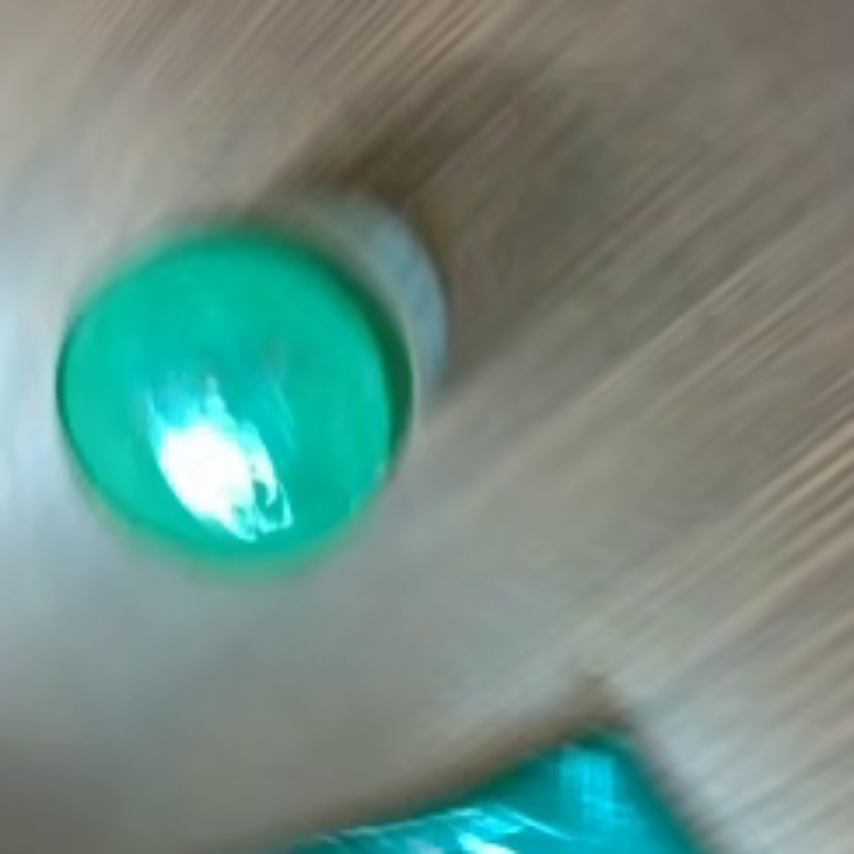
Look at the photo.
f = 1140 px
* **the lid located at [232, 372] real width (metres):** 0.06
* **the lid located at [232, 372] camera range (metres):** 0.21
